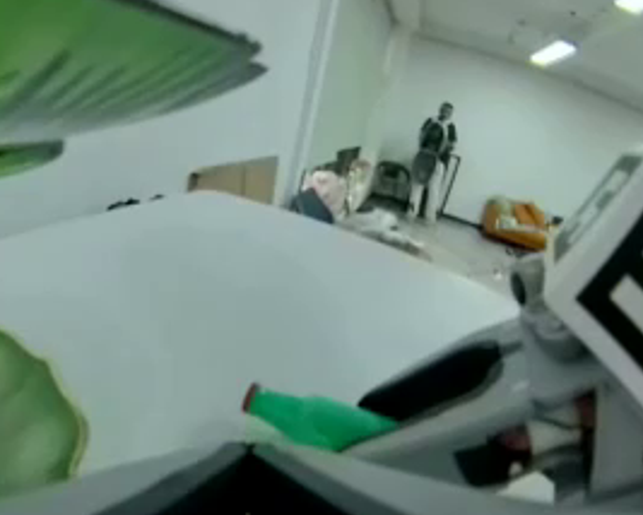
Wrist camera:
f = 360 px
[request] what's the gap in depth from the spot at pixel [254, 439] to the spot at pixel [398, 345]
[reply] 13.0 centimeters
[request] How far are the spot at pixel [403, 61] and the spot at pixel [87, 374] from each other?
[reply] 575.0 centimeters
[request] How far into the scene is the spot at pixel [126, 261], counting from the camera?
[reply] 33.2 centimeters
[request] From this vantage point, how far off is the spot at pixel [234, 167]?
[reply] 109.3 centimeters
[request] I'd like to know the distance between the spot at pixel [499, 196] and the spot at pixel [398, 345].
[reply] 581.1 centimeters
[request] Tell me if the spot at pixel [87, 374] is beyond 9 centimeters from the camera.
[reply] yes
